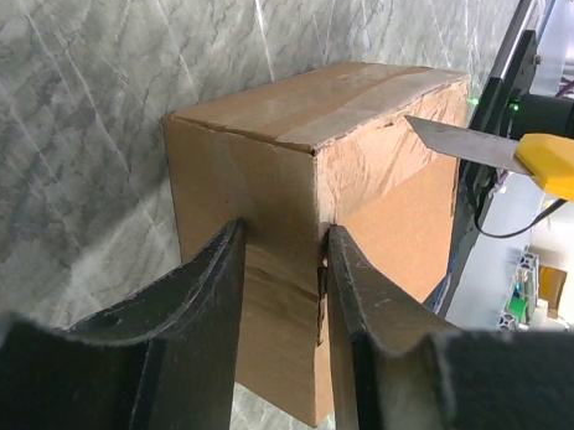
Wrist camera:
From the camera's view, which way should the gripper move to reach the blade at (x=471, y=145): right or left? right
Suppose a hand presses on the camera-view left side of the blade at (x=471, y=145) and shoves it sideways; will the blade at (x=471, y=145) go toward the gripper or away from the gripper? away from the gripper
